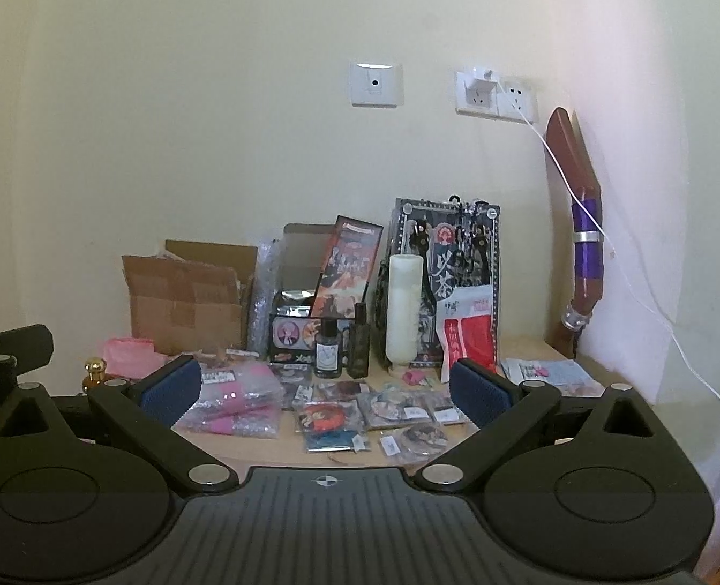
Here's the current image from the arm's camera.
Point (195, 241) is further than the red pouch at (467, 344) by how much? Answer in cm.
11.0
The white candle at (404, 313) is further than point (409, 446) by how much? Answer in cm.
17.0
Point (540, 132) is further than point (284, 384) by how much? Answer in cm.
14.8
Point (403, 73) is further than point (249, 433) by how much? Answer in cm.
23.8
